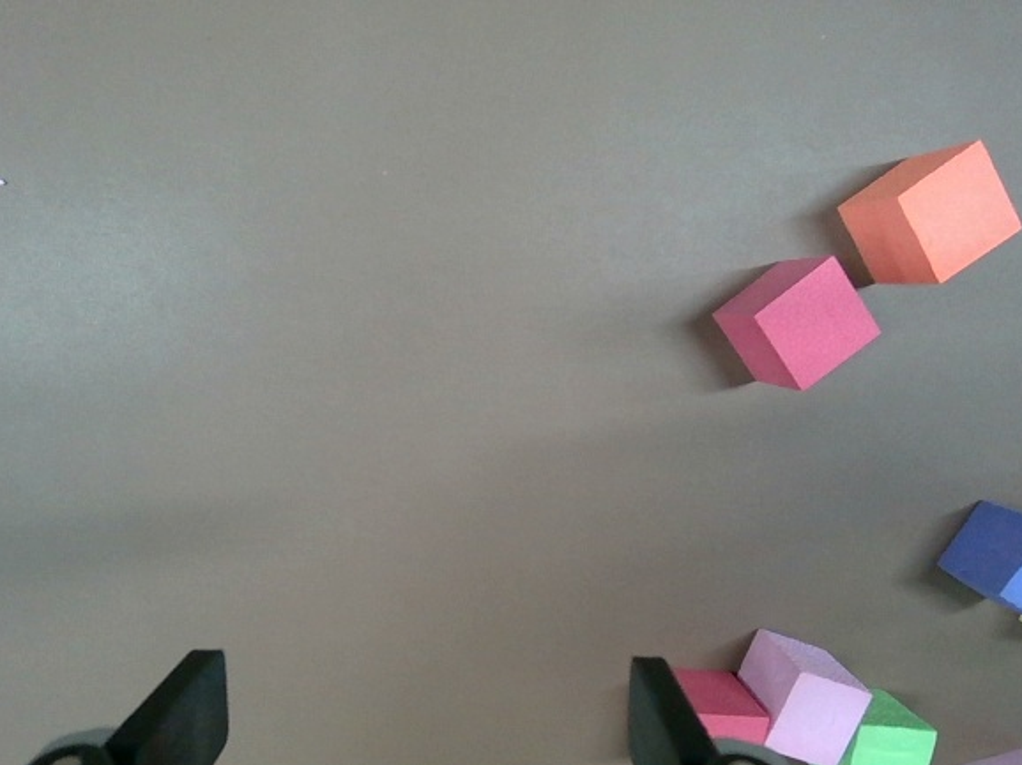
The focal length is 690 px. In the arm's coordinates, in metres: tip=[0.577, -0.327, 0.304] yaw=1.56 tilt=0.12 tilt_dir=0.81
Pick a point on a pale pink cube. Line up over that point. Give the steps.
Pale pink cube: pixel (814, 702)
Spot straight below the gripper: (417, 447)
Offset right in the image ≈ 0.267 m
Offset up in the image ≈ -0.178 m
Image right, in the arm's axes = (cos(yaw), sin(yaw)) = (cos(1.56), sin(1.56)) = (0.011, 1.000)
Image up, in the arm's axes = (-sin(yaw), cos(yaw)) = (-1.000, 0.011)
Move = offset right × image right + offset up × image up = 0.267 × (0.011, 1.000) + (-0.178) × (-1.000, 0.011) = (0.181, 0.265) m
Goal = tip + move = (0.577, -0.327) + (0.181, 0.265) = (0.758, -0.062) m
Length of the move = √(0.181² + 0.265²) = 0.321 m
Lined up before the move (within 0.02 m)? 0.321 ≥ 0.02, so no
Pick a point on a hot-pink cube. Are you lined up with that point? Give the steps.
Hot-pink cube: pixel (798, 318)
Spot straight below the gripper: (417, 447)
Offset right in the image ≈ 0.232 m
Offset up in the image ≈ 0.084 m
Image right, in the arm's axes = (cos(yaw), sin(yaw)) = (cos(1.56), sin(1.56)) = (0.011, 1.000)
Image up, in the arm's axes = (-sin(yaw), cos(yaw)) = (-1.000, 0.011)
Move = offset right × image right + offset up × image up = 0.232 × (0.011, 1.000) + 0.084 × (-1.000, 0.011) = (-0.081, 0.233) m
Goal = tip + move = (0.577, -0.327) + (-0.081, 0.233) = (0.496, -0.094) m
Length of the move = √((-0.081)² + 0.233²) = 0.247 m
Lined up (within 0.02 m)? 0.247 ≥ 0.02, so no
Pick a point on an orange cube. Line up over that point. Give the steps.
Orange cube: pixel (936, 212)
Spot straight below the gripper: (417, 447)
Offset right in the image ≈ 0.313 m
Offset up in the image ≈ 0.145 m
Image right, in the arm's axes = (cos(yaw), sin(yaw)) = (cos(1.56), sin(1.56)) = (0.011, 1.000)
Image up, in the arm's axes = (-sin(yaw), cos(yaw)) = (-1.000, 0.011)
Move = offset right × image right + offset up × image up = 0.313 × (0.011, 1.000) + 0.145 × (-1.000, 0.011) = (-0.142, 0.315) m
Goal = tip + move = (0.577, -0.327) + (-0.142, 0.315) = (0.435, -0.012) m
Length of the move = √((-0.142)² + 0.315²) = 0.346 m
Lined up before the move (within 0.02 m)? 0.346 ≥ 0.02, so no
